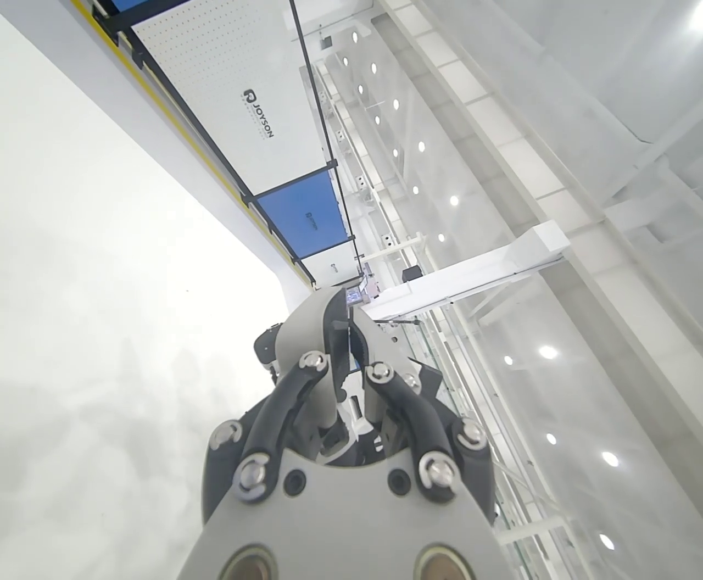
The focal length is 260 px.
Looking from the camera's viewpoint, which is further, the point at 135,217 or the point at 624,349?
the point at 624,349

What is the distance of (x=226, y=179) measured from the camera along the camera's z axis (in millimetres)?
2475

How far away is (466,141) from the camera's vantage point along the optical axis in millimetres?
5321

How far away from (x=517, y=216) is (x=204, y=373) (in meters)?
6.156

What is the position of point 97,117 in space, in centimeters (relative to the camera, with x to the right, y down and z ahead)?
(-32.6, -24.8, 31.3)

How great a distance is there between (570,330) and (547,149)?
349.2 cm

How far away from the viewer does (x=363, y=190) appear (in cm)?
697.1

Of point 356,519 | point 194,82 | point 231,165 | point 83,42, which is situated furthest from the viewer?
point 231,165

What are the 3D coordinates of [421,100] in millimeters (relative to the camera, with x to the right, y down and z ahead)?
(1814, -4781, 5784)

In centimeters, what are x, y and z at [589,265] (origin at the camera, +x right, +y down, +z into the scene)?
(435.5, -70.8, 433.3)

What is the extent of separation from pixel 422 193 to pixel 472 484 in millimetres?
7605

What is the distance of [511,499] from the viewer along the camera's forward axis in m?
5.432

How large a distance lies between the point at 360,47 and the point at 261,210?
6.396 metres

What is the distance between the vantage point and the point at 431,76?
5538 mm

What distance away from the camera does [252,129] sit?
2235 millimetres

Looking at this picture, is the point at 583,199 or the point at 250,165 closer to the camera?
the point at 250,165

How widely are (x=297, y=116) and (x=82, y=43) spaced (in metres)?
1.446

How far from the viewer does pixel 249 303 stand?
565 mm

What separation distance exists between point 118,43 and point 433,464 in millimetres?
2771

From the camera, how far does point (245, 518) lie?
65 mm

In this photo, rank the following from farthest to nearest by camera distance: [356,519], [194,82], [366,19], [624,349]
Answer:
[366,19]
[624,349]
[194,82]
[356,519]

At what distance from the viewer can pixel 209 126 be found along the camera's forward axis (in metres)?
2.117
